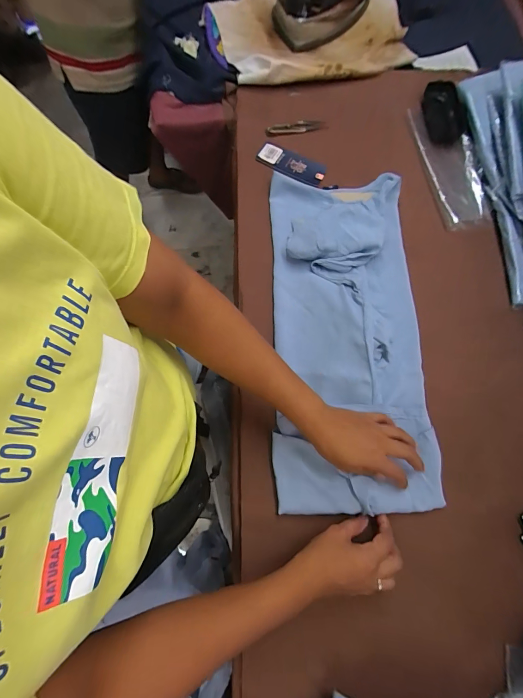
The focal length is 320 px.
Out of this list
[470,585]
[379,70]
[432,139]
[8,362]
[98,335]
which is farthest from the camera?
[379,70]

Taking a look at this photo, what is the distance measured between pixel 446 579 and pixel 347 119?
0.77 m

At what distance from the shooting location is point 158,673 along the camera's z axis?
0.27 m

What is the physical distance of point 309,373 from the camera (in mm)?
452

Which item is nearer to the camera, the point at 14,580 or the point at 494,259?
the point at 14,580

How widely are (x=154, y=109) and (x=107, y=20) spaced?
505 millimetres

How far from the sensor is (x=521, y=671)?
1.208 feet

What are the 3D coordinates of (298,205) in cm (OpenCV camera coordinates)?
(6.0, -23.3, 51.3)

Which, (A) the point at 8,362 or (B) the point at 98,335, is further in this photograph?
(B) the point at 98,335

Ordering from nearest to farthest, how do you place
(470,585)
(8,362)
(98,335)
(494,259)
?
(8,362) < (98,335) < (470,585) < (494,259)

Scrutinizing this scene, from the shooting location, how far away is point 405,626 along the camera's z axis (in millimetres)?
383

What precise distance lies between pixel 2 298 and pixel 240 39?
0.82 m

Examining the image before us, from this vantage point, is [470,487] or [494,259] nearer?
[470,487]

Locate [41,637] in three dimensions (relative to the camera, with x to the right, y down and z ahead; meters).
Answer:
(-0.115, 0.151, 0.165)

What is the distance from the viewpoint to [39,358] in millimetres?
155

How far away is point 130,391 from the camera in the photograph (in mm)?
212

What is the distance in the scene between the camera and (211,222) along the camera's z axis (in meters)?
1.56

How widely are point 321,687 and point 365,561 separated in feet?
0.51

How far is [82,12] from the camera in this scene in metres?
0.86

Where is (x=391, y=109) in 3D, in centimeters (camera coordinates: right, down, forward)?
(24.7, -45.6, 60.1)

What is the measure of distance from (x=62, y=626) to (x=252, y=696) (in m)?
0.33

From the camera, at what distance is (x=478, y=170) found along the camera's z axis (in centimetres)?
55.4

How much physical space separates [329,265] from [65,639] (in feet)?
1.52
